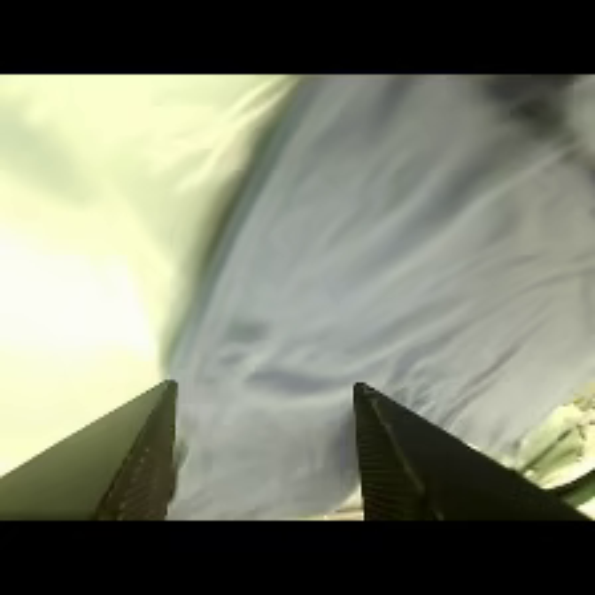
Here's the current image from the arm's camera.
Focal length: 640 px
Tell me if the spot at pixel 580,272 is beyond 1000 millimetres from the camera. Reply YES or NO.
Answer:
NO
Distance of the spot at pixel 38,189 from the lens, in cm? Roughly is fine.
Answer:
Around 16 centimetres
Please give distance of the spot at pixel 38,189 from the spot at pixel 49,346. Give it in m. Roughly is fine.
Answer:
Around 0.06 metres
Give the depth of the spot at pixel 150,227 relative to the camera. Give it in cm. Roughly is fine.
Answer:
Around 19 centimetres
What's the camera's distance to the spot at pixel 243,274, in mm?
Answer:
Around 226 millimetres
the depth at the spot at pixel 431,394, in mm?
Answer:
Around 428 millimetres
